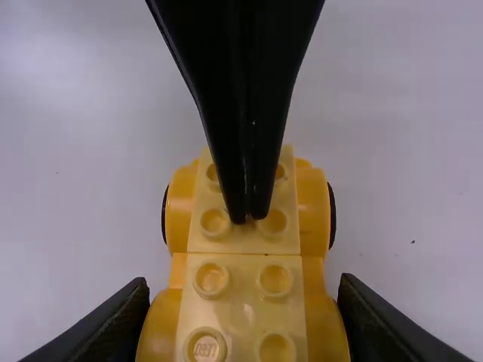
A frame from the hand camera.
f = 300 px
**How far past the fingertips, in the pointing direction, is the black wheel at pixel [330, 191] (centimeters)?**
Still 2.2 centimeters.

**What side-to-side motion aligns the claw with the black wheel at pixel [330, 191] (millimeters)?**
Best guess: 30 millimeters right.

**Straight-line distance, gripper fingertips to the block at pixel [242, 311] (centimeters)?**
2.5 centimeters, roughly.

